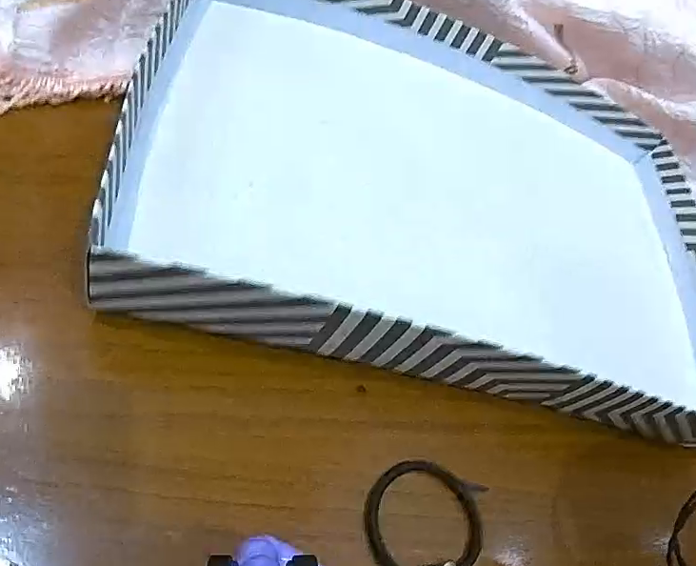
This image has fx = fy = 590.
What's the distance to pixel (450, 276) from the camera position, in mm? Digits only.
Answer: 256
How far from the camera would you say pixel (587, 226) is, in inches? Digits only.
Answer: 13
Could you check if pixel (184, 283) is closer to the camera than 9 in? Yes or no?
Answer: Yes.
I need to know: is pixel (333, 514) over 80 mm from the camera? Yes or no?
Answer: Yes.
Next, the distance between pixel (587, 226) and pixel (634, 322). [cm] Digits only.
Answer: 6
